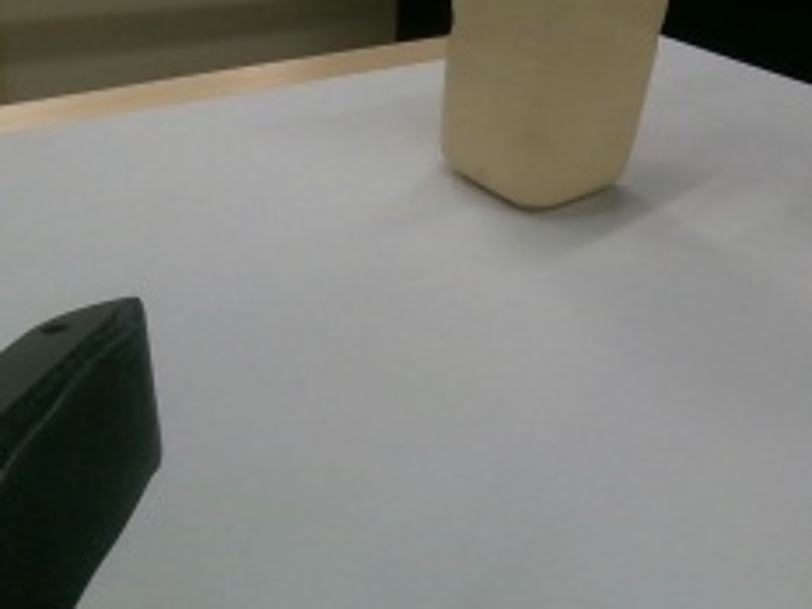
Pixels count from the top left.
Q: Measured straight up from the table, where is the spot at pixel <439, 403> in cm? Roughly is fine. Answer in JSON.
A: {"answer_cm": 0}
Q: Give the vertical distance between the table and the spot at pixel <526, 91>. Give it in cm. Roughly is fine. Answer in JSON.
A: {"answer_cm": 6}
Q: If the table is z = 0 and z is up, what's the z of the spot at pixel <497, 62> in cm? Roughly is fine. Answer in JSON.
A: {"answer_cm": 7}
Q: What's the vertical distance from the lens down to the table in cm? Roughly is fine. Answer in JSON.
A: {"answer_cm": 18}
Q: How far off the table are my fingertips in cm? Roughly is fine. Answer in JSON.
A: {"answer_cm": 11}
